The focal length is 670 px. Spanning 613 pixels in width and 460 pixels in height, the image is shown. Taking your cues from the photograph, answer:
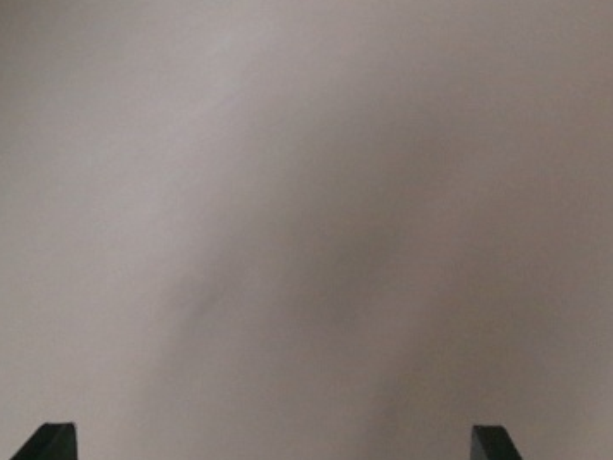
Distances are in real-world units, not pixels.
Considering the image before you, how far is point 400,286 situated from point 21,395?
24.7cm

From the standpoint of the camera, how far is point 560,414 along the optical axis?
460 millimetres

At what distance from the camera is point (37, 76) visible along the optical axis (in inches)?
15.63

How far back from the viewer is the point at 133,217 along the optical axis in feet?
1.359

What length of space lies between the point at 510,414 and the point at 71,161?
0.331 metres

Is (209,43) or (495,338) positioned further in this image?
(495,338)

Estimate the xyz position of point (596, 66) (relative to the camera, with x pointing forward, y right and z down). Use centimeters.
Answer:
(43.1, 19.2, -10.8)

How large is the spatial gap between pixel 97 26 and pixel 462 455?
1.194ft

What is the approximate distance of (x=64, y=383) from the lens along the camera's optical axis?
16.69 inches

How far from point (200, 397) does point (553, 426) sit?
240mm

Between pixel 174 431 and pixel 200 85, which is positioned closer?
pixel 200 85

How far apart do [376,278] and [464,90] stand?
0.134 meters

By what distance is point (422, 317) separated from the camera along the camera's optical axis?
44.2cm

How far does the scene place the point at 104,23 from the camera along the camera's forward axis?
39.7 cm

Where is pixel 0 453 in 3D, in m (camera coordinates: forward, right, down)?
(0.426, -0.190, 0.139)

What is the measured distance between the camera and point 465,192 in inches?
17.05

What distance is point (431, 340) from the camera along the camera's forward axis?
44.4 centimetres

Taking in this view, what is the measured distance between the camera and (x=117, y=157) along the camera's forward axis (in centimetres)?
40.8

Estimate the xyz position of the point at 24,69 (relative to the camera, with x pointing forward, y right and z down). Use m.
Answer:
(0.396, -0.169, -0.096)

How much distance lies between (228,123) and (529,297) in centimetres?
23.0
